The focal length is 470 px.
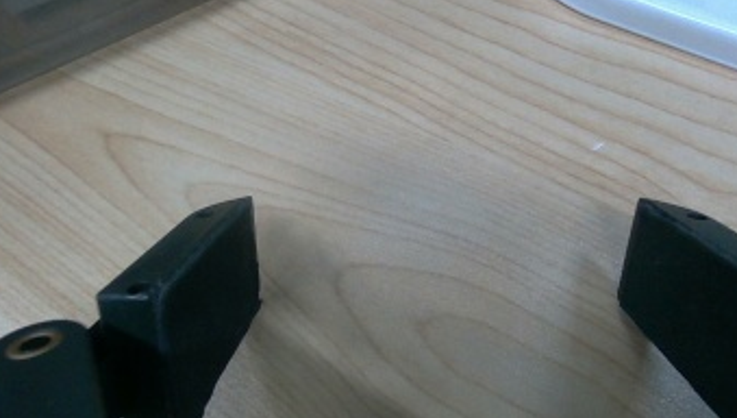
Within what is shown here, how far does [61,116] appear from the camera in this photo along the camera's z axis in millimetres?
134

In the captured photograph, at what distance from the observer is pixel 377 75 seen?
0.133 meters

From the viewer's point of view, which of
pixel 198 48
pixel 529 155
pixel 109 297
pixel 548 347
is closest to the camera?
pixel 109 297

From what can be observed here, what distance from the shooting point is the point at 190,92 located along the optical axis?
135 mm

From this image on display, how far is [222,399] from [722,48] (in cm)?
15.3

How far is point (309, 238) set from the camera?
4.37 inches

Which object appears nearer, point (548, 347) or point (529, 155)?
point (548, 347)

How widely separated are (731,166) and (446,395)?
90 mm

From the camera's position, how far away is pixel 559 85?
0.416 ft

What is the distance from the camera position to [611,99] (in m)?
0.123

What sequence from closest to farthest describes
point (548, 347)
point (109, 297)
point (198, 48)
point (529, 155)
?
point (109, 297) → point (548, 347) → point (529, 155) → point (198, 48)

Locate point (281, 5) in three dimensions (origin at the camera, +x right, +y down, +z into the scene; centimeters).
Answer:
(-2.7, -6.4, 15.0)

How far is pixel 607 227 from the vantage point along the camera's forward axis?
0.349ft

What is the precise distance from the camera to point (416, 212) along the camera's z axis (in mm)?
112

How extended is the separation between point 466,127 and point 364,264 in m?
0.046

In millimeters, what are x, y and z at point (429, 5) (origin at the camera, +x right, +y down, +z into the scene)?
(19, -63, 145)

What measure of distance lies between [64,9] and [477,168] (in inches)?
5.57

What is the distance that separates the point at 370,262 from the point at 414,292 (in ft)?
0.039

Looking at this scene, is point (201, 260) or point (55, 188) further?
point (55, 188)

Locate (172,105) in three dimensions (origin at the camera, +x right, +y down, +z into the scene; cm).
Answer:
(-5.4, -2.9, 13.3)

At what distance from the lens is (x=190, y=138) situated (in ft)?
0.418

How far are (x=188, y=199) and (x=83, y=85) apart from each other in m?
0.054

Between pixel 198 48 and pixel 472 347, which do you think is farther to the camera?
pixel 198 48
